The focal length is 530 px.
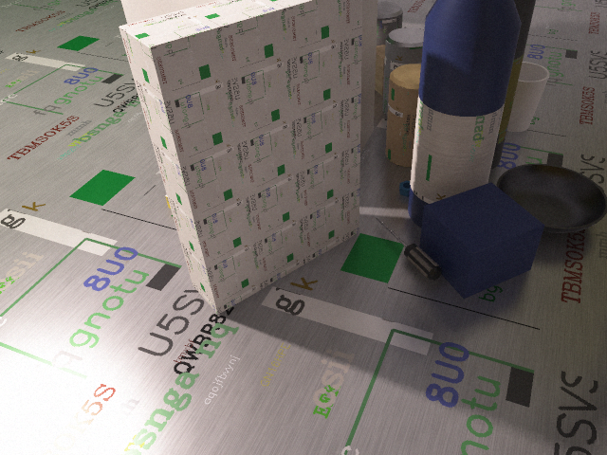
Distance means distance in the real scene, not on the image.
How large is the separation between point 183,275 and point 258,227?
0.412 feet

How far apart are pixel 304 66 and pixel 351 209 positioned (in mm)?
190

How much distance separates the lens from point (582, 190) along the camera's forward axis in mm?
631

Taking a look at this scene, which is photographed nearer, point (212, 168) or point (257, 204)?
point (212, 168)

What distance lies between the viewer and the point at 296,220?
0.540 m

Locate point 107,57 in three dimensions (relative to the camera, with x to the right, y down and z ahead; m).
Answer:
(-0.373, -0.325, 1.042)

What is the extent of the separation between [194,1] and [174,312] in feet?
1.047

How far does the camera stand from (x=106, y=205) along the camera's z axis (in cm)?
68.9

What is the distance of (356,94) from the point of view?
50.1 cm

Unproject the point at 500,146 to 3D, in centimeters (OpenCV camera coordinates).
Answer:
(25.9, -10.7, 68.4)

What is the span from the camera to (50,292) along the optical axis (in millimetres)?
580

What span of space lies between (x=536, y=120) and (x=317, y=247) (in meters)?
0.438

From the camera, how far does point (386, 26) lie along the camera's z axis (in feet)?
2.810

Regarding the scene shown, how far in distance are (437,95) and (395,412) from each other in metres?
0.297

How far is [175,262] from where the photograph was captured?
1.978 ft

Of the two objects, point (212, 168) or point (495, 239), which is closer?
point (212, 168)

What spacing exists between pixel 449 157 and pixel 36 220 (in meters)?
0.499

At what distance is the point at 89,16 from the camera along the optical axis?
121.8 centimetres

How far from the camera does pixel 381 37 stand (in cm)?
86.8

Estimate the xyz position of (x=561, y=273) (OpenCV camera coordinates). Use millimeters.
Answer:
(277, 49, 554)
